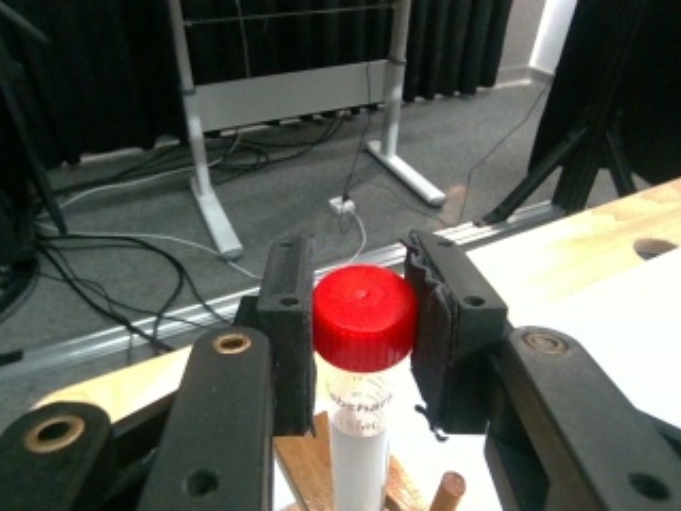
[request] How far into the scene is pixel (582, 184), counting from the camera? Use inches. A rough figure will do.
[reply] Roughly 62in.
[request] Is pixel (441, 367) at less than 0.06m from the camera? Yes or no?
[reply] No
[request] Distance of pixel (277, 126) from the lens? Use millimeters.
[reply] Pixel (277, 126) sits about 2149mm away.
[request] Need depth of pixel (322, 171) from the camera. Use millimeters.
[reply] It's roughly 1843mm from the lens.
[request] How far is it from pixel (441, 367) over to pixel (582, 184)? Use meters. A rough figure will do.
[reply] I'd say 1.71m.
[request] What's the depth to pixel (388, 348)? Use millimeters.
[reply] About 88mm from the camera.
